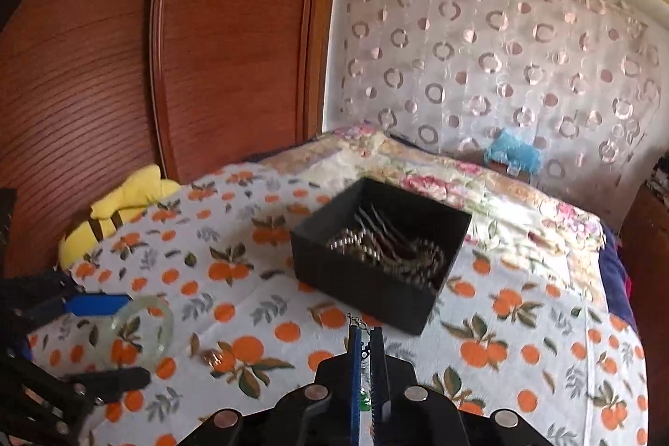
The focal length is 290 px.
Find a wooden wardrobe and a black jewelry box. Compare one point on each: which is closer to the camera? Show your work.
Wooden wardrobe: pixel (183, 59), depth ≈ 58.0 cm
Black jewelry box: pixel (402, 305), depth ≈ 21.6 cm
Depths: 21.6 < 58.0
Answer: black jewelry box
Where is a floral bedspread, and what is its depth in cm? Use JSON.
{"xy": [521, 226], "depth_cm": 94.6}
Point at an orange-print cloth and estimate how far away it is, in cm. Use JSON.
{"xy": [506, 338], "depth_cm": 23.7}
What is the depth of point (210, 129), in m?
0.834
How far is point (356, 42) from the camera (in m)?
1.691
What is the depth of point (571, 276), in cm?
76.7
